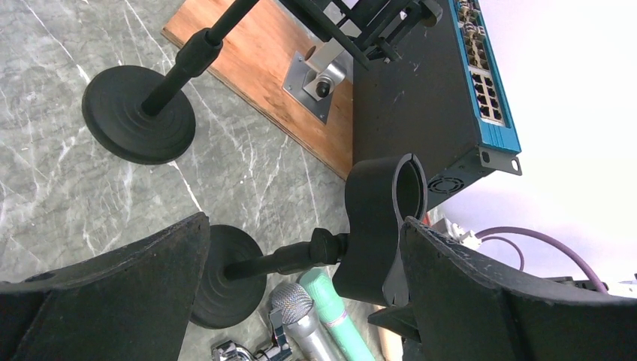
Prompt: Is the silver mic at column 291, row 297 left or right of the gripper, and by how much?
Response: Left by 1.0 inches

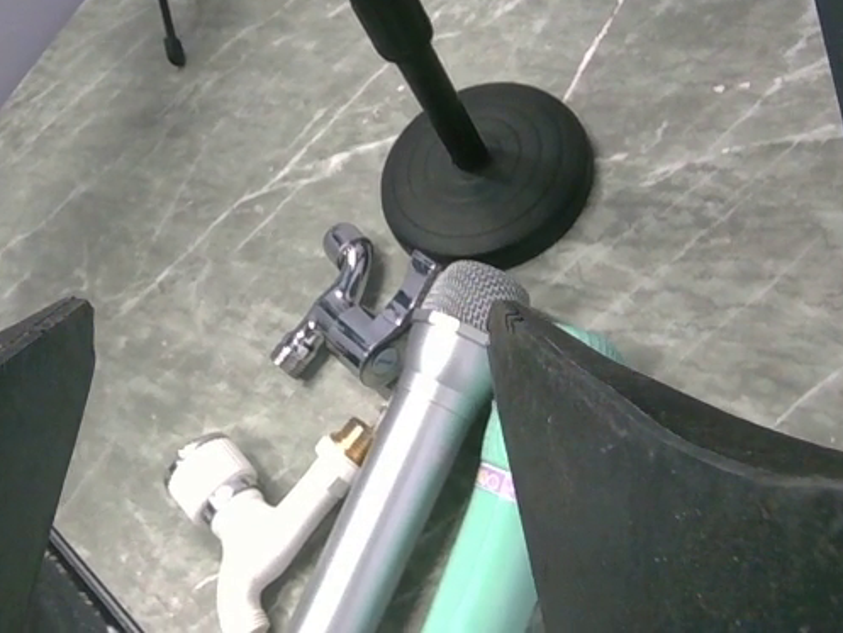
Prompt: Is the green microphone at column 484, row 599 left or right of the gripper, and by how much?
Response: Right by 2.6 inches

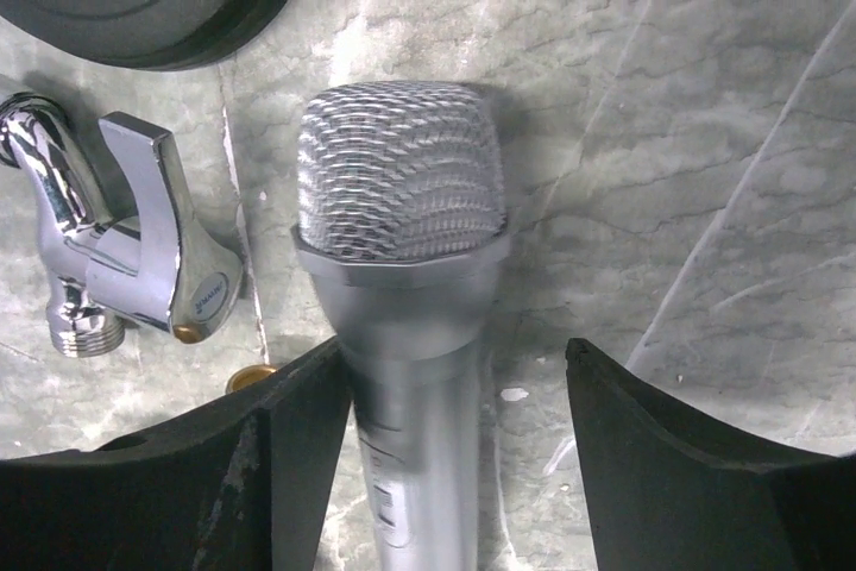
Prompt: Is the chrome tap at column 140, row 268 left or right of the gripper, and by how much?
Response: Left by 3.2 inches

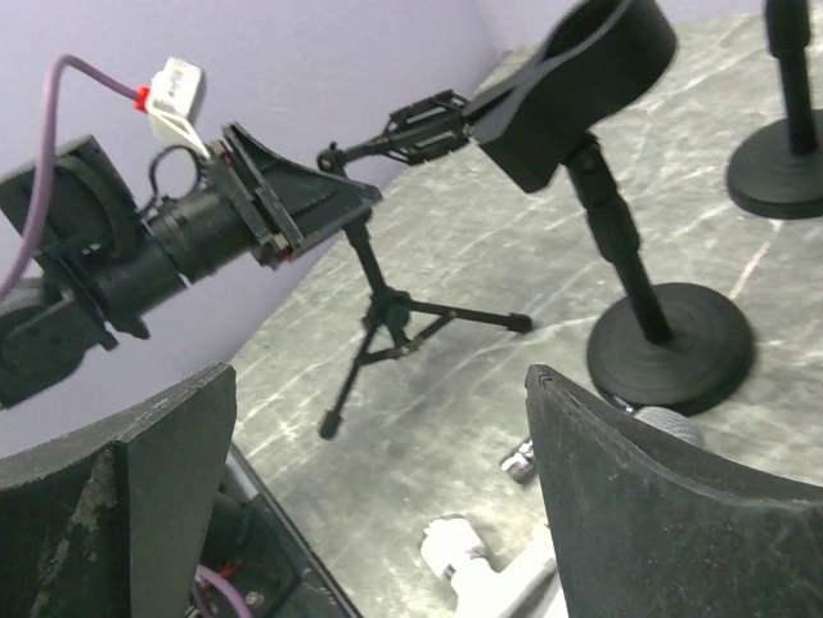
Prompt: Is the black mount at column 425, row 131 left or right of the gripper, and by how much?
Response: Right by 0.9 inches

